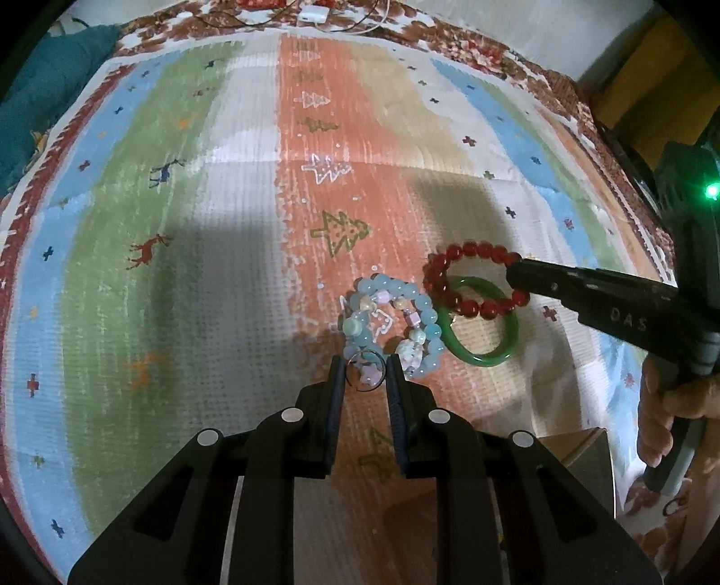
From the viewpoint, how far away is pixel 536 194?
298 millimetres

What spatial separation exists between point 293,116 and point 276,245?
16.6 cm

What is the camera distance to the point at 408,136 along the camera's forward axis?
0.891 feet

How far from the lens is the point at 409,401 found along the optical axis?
88 millimetres

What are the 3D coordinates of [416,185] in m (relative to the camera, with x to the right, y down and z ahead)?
(0.047, -0.103, 0.239)

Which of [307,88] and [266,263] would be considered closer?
[266,263]

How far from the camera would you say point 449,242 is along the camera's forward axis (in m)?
0.223

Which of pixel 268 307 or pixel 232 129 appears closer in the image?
pixel 268 307

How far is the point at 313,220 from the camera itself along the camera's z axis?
0.194 m

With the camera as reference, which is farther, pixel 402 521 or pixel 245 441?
pixel 402 521

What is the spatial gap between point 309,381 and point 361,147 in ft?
0.704

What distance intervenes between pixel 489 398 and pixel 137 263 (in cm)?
26.9

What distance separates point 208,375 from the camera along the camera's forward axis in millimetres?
135

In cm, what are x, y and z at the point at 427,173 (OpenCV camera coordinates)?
(6.2, -12.4, 25.1)

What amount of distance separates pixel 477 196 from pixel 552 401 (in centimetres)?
21.3

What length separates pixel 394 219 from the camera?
0.215 meters

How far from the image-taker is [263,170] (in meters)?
0.200
